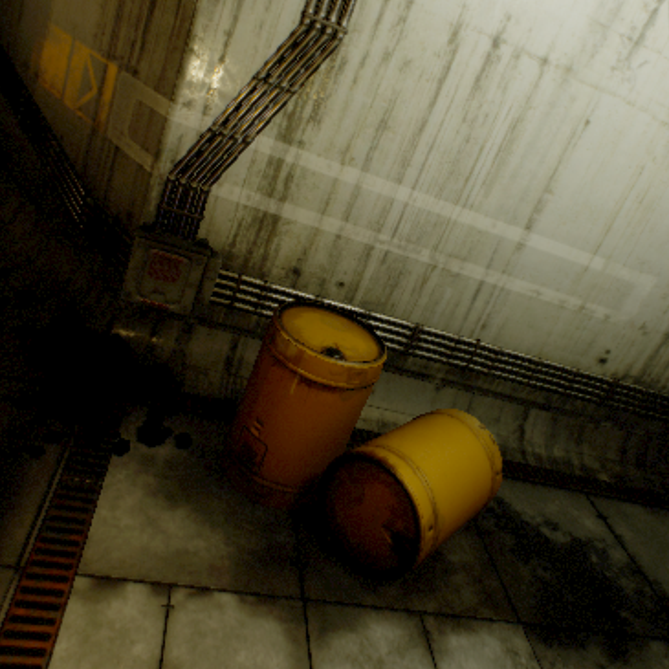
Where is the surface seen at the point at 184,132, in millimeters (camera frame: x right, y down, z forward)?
(-1073, -1463, 4170)

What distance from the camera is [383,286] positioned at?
5.00 meters

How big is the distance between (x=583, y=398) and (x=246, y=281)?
3590mm

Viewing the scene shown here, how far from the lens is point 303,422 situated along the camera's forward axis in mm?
3705

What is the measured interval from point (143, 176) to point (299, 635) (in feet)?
10.7

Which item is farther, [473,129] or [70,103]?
[70,103]

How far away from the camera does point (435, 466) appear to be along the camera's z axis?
372 centimetres

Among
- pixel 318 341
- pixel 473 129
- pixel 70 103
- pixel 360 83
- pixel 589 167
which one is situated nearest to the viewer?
pixel 318 341

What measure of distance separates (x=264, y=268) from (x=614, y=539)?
382 cm

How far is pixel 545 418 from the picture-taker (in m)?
5.97

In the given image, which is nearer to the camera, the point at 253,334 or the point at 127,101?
the point at 127,101

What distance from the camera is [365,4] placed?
390 cm

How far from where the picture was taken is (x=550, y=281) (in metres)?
5.20

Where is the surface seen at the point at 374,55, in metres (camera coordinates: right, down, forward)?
(0.29, -2.02, 4.07)

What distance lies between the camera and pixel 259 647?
316cm

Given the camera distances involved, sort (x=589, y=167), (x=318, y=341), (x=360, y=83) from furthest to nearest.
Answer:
(x=589, y=167) > (x=360, y=83) > (x=318, y=341)

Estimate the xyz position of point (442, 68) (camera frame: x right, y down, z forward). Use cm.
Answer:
(81, -198, 417)

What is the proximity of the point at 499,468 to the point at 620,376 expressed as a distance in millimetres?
2390

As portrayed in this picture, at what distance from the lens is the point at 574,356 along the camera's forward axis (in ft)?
18.6

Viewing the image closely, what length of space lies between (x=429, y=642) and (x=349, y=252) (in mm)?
2807

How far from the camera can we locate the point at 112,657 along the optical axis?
2.87 meters

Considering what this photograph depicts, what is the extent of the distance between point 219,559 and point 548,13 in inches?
170

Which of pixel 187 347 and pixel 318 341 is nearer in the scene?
pixel 318 341
